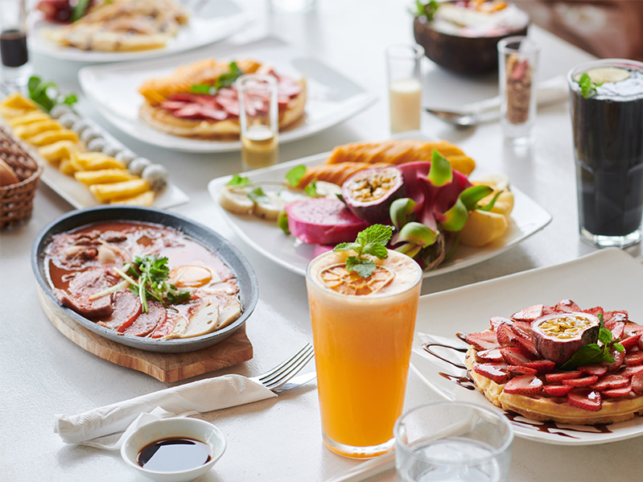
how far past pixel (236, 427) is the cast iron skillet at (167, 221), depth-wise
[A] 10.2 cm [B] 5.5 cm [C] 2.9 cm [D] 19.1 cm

D

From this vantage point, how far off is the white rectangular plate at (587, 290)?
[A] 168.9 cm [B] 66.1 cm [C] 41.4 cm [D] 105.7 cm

D

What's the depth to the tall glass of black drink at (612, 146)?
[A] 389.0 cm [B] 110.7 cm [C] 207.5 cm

B

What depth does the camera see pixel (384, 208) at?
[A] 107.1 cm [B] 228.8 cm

A

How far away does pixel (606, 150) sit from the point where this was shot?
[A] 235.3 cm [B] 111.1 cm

B

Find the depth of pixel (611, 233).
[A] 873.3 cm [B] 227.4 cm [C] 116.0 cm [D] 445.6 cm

C

